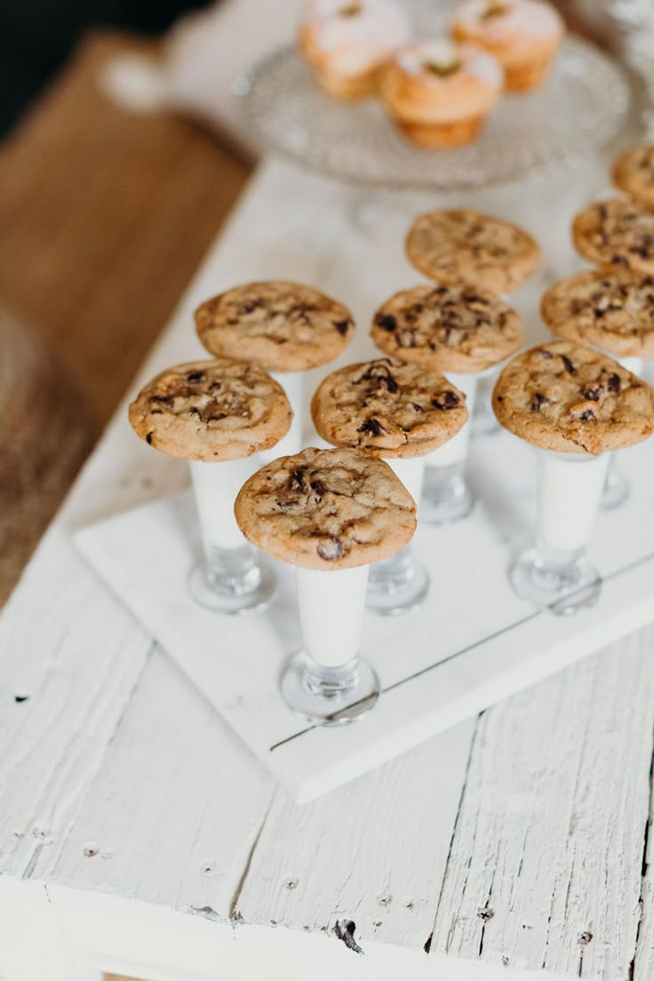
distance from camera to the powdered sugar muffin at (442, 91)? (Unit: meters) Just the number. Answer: 1.146
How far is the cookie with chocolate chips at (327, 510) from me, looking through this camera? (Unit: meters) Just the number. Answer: 0.775
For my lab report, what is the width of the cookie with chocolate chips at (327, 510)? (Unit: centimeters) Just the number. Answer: 8.0
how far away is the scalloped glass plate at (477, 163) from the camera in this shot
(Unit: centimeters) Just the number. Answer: 116.7
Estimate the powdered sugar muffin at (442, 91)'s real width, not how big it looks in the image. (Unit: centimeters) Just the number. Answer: 7.1
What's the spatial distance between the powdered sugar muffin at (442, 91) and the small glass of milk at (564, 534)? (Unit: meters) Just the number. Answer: 0.389
